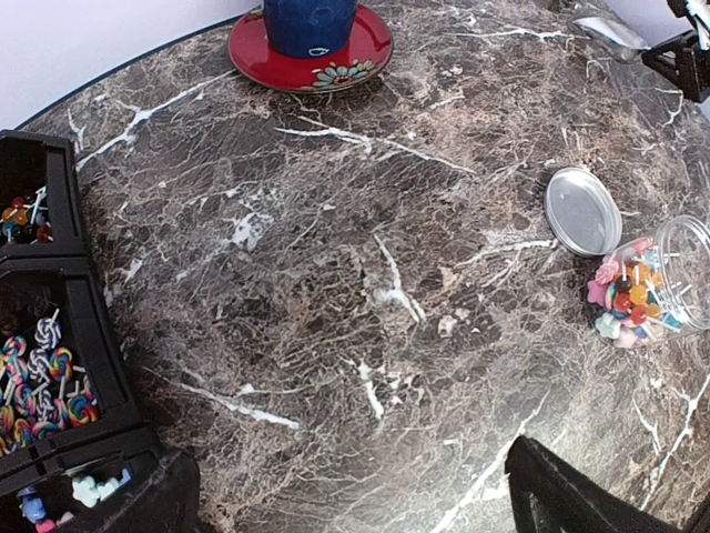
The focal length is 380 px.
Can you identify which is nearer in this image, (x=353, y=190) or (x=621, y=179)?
(x=353, y=190)

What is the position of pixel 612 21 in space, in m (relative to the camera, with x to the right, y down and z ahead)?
(0.446, -0.411, 0.430)

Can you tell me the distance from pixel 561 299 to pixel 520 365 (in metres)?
0.07

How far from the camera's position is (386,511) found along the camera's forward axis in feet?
0.72

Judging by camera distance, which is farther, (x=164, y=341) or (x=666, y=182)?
(x=666, y=182)

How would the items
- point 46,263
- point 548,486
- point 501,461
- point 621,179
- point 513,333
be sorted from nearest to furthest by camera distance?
point 548,486 < point 46,263 < point 501,461 < point 513,333 < point 621,179

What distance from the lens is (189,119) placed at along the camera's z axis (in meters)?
0.30

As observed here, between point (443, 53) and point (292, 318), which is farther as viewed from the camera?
point (443, 53)

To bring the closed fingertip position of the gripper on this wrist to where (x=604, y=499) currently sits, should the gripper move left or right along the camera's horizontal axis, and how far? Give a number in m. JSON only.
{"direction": "right", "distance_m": 0.049}

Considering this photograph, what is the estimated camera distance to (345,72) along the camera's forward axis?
0.32 metres

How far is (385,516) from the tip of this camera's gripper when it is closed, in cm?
17.1

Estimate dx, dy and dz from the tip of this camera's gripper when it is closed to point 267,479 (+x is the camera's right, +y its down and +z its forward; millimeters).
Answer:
(-53, 84, 129)

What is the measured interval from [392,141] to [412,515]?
0.29 metres

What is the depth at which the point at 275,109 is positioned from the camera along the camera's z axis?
12.08 inches

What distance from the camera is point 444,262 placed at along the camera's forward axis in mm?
276

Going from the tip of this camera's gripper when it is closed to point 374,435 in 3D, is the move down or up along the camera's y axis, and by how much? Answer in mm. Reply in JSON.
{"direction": "down", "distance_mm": 56}

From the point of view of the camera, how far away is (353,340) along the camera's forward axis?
254mm

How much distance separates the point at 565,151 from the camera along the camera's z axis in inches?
12.64

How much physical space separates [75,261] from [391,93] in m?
0.29

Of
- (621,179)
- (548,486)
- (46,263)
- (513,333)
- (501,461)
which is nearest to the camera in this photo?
(548,486)

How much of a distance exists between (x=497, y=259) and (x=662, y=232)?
130 mm

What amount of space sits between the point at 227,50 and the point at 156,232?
0.20 metres

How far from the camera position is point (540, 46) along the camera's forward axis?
373 millimetres

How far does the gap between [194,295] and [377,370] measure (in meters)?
0.14

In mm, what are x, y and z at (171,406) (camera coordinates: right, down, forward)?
(-119, 94, 230)

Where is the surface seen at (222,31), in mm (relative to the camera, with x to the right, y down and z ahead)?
(-131, -252, 337)

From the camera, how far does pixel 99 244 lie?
260 mm
